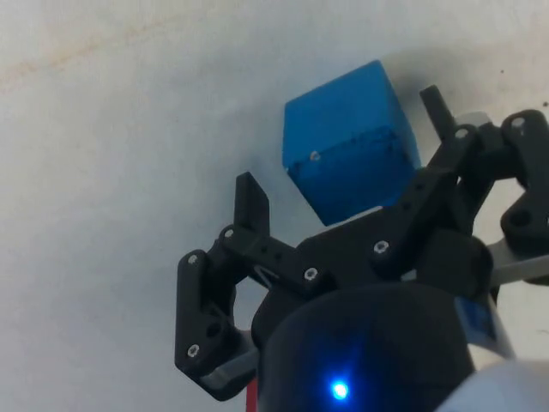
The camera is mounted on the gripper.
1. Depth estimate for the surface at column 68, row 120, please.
0.274 m
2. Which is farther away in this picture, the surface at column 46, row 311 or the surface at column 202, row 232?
The surface at column 46, row 311
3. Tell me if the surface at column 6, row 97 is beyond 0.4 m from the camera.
No
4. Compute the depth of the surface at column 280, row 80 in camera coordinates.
0.252 m
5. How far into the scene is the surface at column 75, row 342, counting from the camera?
0.431 m
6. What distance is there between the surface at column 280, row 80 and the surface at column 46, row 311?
0.269 m
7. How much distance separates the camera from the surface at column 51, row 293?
0.385 m
